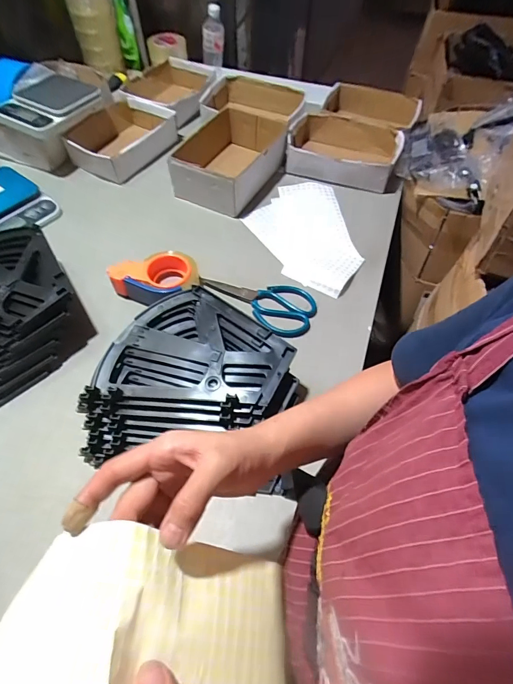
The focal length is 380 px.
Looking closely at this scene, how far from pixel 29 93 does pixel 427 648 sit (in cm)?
138.0

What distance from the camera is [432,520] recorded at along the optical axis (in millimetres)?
200

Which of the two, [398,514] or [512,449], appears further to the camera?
[398,514]

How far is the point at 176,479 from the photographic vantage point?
0.978 ft

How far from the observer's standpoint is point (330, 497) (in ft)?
1.04

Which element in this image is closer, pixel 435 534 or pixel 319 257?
pixel 435 534

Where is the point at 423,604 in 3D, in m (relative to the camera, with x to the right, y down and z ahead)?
(0.084, 0.132, 0.189)

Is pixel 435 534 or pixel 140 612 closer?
pixel 435 534

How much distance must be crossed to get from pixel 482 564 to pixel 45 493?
522 mm

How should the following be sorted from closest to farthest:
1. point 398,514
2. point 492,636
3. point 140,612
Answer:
1. point 492,636
2. point 398,514
3. point 140,612

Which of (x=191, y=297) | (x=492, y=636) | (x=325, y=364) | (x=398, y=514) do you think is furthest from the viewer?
(x=325, y=364)

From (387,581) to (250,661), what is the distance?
0.505ft

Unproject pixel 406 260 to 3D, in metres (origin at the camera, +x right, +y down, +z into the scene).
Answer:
(0.372, -0.203, 0.936)

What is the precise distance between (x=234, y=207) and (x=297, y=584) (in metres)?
0.70

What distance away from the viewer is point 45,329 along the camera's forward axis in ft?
1.89

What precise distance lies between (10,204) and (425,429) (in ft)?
3.15

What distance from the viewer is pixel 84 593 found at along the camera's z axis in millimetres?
254

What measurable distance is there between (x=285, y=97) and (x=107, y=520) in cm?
108.3

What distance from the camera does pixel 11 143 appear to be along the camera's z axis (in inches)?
36.35

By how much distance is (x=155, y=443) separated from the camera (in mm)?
292

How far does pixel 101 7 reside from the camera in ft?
4.29

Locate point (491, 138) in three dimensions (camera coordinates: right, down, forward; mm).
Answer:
(485, -422, 780)

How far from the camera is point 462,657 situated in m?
0.16
